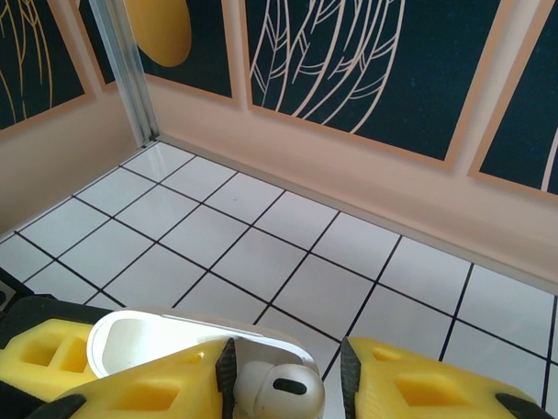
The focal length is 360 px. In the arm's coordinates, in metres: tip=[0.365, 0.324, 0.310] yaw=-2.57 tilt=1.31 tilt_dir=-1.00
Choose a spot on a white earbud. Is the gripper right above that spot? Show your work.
White earbud: pixel (283, 395)
Spot straight below the gripper: (287, 358)
Gap right in the picture ≈ -0.002 m
Gap up in the picture ≈ -0.010 m
Picture right, in the arm's axes = (cos(yaw), sin(yaw)) = (cos(-2.57), sin(-2.57)) = (-0.841, -0.541)
Picture up, in the arm's axes = (-sin(yaw), cos(yaw)) = (0.541, -0.841)
Move = gap right × picture right + gap up × picture up = -0.002 × (-0.841, -0.541) + (-0.010) × (0.541, -0.841) = (-0.004, 0.009) m
Target = tip + move = (0.365, 0.324) + (-0.004, 0.009) = (0.361, 0.333) m
Distance to move = √((-0.004)² + 0.009²) = 0.010 m
Lined up (within 0.02 m)? 0.010 < 0.02, so yes
